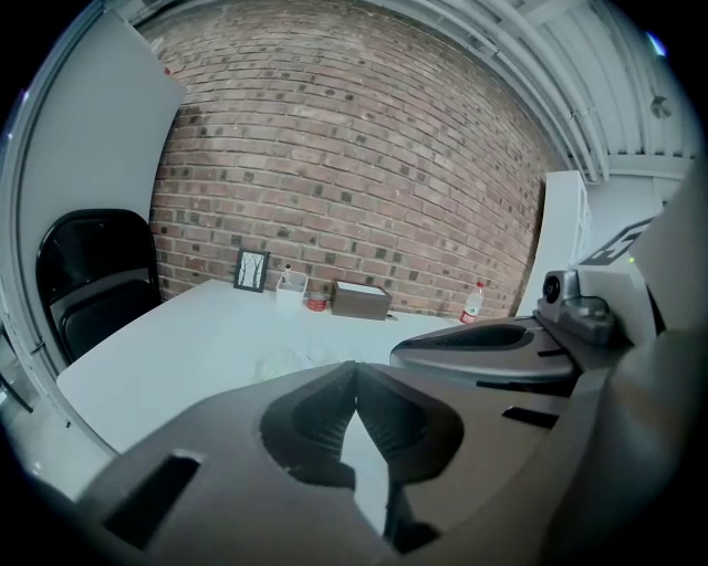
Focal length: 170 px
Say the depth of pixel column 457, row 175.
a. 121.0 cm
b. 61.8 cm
b
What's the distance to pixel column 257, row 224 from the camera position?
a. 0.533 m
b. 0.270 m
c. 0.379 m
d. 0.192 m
a
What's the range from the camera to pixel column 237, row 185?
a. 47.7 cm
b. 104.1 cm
a
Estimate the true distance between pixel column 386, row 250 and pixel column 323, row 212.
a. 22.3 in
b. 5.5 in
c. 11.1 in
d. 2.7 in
c
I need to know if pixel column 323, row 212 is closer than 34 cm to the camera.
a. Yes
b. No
b
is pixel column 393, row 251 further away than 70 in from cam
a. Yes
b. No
b
